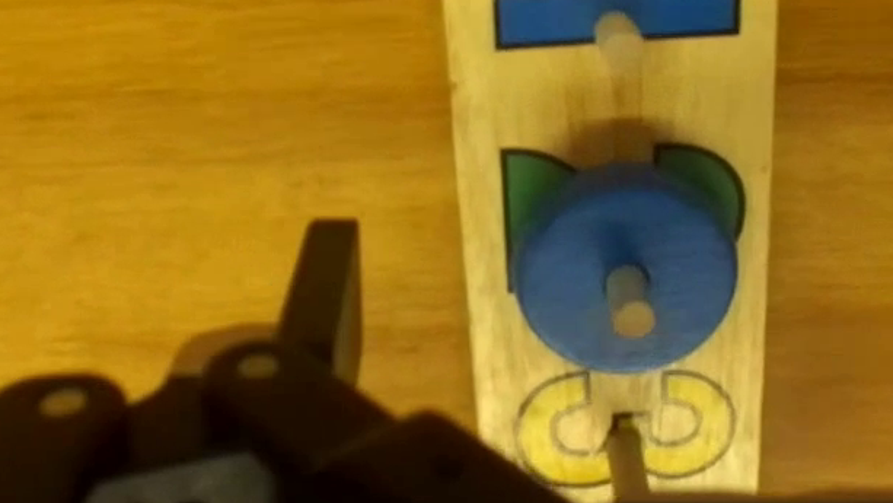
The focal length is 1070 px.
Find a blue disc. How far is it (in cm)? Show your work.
Position in the image: (624, 219)
Endpoints: (550, 346), (700, 197)
Span in the image = sqrt((700 - 550)^2 + (346 - 197)^2) = 211 px
Physical span: about 3.6 cm
Distance = focal length * physical span / span in the image = 1070 * 3.6 / 211 = 18.3 cm
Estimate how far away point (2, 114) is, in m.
0.19
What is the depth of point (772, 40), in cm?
17.3
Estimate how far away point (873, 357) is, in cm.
20.6
